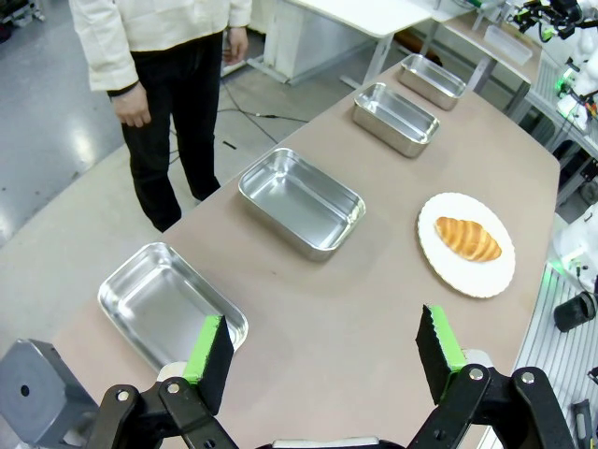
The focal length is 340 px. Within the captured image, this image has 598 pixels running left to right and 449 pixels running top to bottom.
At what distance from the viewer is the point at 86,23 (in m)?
0.493

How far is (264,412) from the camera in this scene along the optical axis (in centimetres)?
39.6

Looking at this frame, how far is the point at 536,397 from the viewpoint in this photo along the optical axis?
0.074m

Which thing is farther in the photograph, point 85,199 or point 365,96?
point 85,199

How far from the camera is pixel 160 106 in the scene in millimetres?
855

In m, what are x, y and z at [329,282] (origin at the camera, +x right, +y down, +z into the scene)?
(0.046, 0.081, 0.510)

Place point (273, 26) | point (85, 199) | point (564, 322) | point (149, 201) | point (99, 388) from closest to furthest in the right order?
point (99, 388)
point (564, 322)
point (149, 201)
point (85, 199)
point (273, 26)

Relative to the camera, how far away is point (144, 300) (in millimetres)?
440

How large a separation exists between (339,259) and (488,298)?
28.9cm

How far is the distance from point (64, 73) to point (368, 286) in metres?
2.745

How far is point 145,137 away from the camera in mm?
927

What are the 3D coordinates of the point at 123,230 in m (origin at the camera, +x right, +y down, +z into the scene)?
(-0.835, 0.005, 1.473)

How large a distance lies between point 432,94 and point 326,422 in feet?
2.613

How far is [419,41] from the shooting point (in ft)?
7.898

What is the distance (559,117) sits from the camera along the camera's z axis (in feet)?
3.595

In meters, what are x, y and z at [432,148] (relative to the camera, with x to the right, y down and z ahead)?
(0.305, -0.186, 0.721)

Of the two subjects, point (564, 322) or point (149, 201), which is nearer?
point (564, 322)

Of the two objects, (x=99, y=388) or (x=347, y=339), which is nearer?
(x=99, y=388)

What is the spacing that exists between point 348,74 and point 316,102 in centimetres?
49.6

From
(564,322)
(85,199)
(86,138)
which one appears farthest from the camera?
(86,138)

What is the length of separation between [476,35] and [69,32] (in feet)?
10.943

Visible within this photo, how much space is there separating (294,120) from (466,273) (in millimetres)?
1671

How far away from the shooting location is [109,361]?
1.263ft
